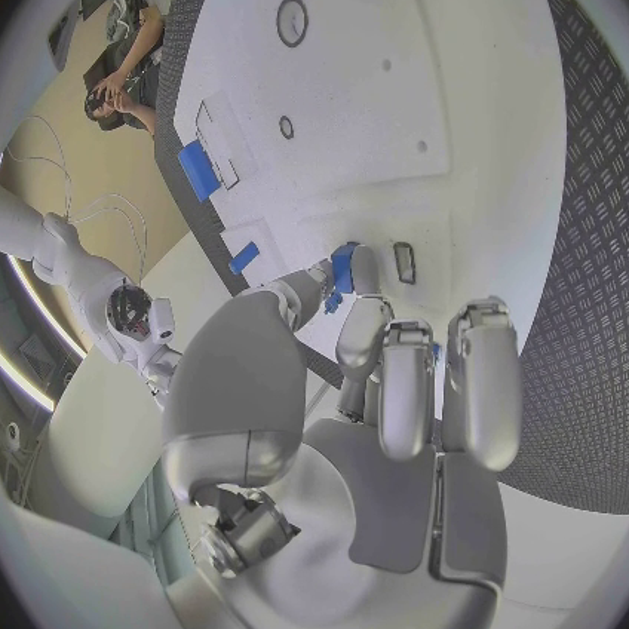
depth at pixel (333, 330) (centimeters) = 26.1
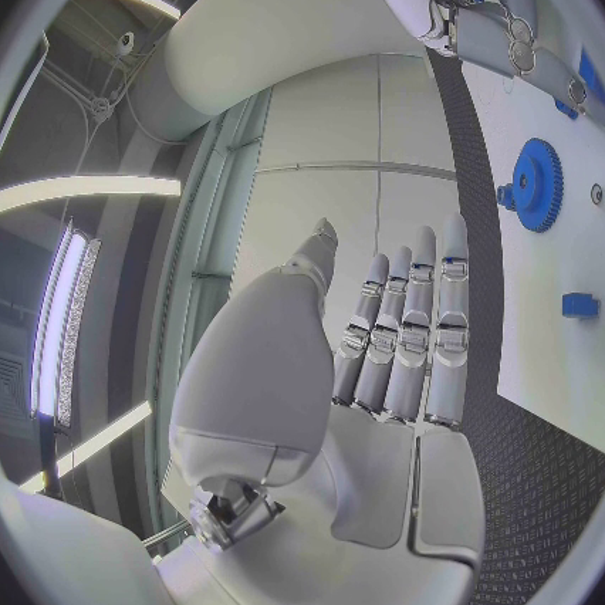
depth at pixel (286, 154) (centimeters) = 99.2
